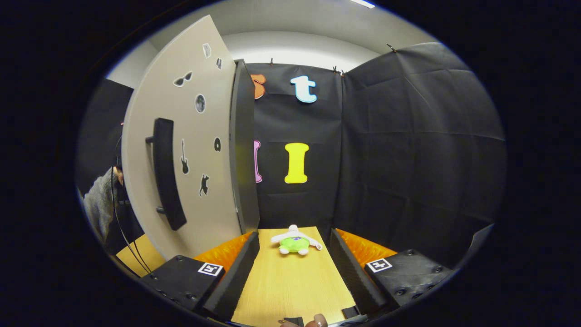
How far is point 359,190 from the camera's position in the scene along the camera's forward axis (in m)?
0.900

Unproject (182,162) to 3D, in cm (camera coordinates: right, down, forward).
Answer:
(-17.9, -0.9, 19.1)

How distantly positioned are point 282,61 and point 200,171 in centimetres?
120.7

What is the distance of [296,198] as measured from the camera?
1026 mm

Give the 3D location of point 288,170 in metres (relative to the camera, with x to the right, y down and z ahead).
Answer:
(-0.016, 0.022, 0.991)

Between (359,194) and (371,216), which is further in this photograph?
(359,194)

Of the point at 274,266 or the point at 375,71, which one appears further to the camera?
the point at 375,71

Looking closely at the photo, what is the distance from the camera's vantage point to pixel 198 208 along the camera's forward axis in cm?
22.8

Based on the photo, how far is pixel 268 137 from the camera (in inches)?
36.97

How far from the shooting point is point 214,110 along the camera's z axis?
0.987ft

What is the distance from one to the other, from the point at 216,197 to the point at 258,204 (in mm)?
685

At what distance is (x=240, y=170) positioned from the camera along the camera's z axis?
48.2 cm

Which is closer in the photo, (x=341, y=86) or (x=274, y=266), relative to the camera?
(x=274, y=266)

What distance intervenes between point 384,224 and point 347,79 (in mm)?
1252

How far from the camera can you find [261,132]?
3.037 ft

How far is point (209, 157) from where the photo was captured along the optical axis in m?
0.294

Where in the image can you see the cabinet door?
(181, 150)

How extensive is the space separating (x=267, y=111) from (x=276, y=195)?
0.664 m
